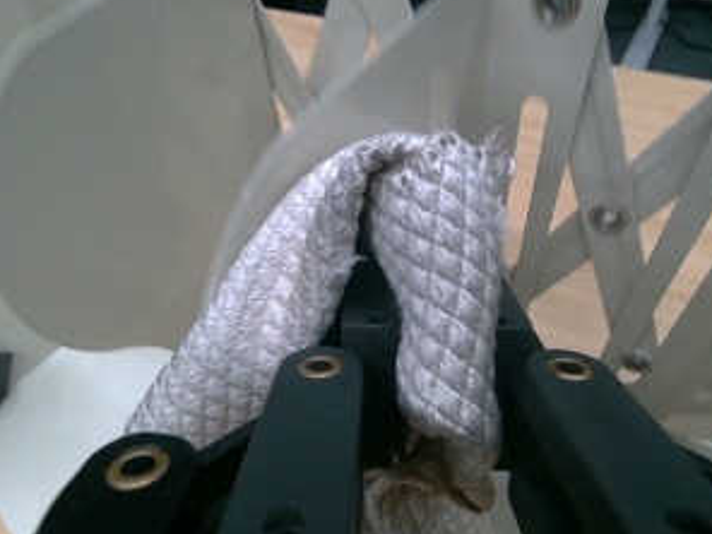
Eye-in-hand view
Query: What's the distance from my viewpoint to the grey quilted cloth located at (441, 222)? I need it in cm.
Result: 8.1 centimeters from the camera.
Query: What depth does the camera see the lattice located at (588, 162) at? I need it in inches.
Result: I'd say 5.3 inches.
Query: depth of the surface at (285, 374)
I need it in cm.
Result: It's roughly 7.2 centimeters from the lens.
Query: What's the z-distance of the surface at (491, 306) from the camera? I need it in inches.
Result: It's roughly 3.1 inches from the lens.
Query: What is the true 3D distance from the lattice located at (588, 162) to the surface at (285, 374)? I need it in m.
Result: roughly 0.103 meters
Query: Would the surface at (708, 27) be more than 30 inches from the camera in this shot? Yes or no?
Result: Yes
